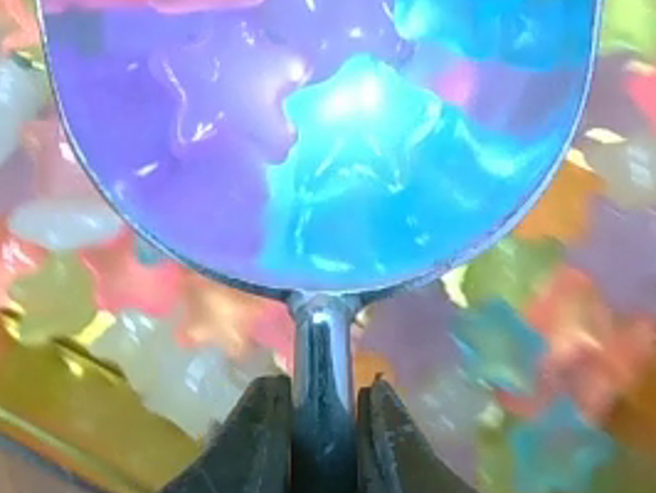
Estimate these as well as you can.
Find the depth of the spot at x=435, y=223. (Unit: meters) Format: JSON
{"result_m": 0.110}
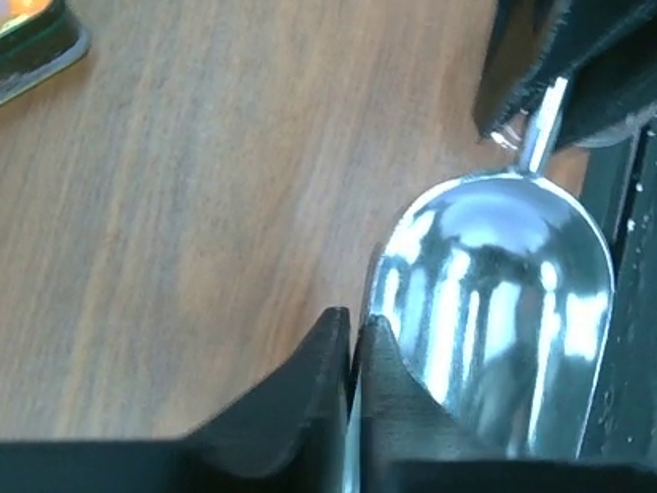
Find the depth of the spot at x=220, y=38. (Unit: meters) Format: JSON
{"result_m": 0.322}
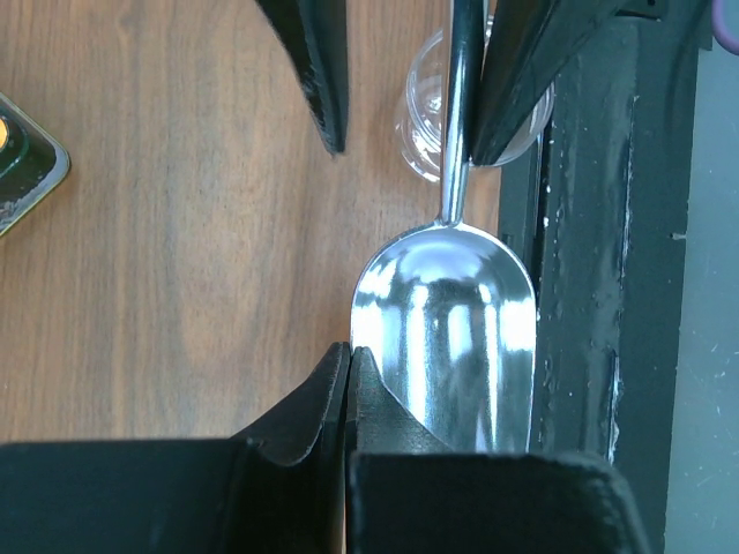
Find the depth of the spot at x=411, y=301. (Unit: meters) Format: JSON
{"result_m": 0.145}
